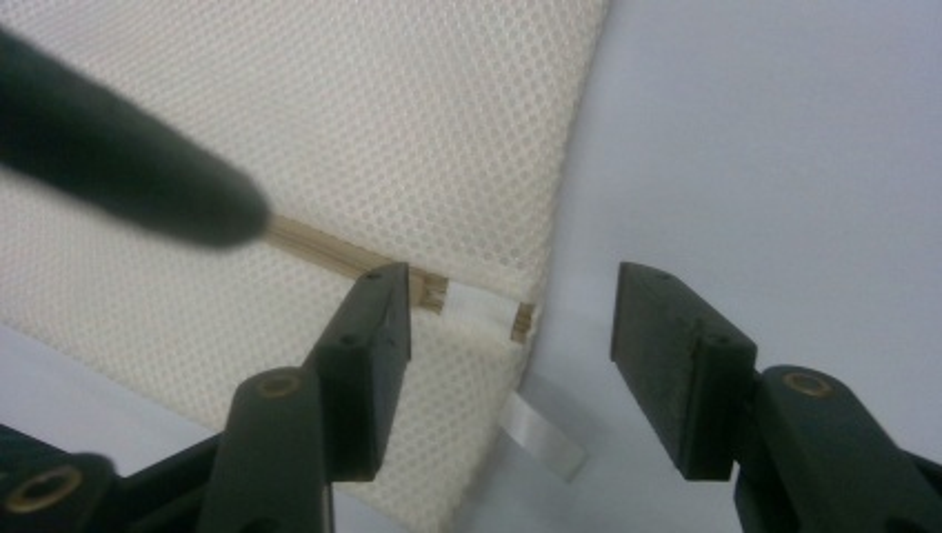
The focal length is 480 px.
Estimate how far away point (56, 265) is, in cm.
18.9
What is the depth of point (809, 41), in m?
0.145
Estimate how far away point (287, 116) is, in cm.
17.1
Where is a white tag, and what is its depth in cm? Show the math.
Position in the image: (545, 438)
Opposite edges: (529, 451), (552, 424)
Span in pixels = √((552 − 529)² + (451 − 424)²) = 35 px
Actual span ≈ 1.2 cm
Distance = focal length × actual span / span in pixels = 480 × 1.2 / 35 = 16.5 cm
